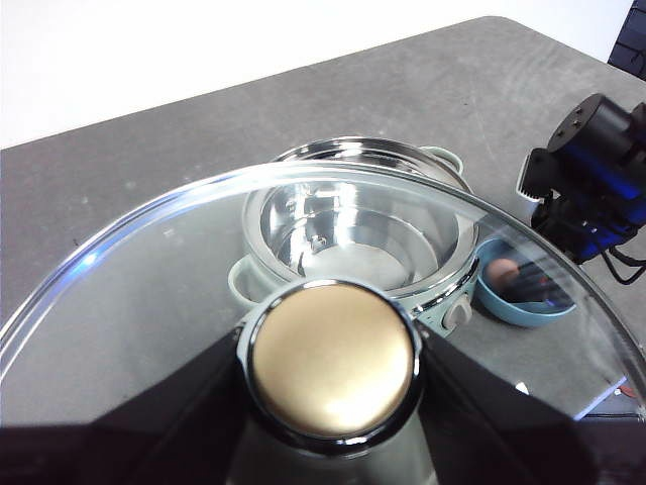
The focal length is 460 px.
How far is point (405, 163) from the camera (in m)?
0.52
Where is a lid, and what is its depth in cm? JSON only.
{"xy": [142, 298], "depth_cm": 51.7}
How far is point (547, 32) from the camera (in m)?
1.29
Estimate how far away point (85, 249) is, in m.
0.16
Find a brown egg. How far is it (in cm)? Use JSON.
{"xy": [501, 272], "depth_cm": 48.9}
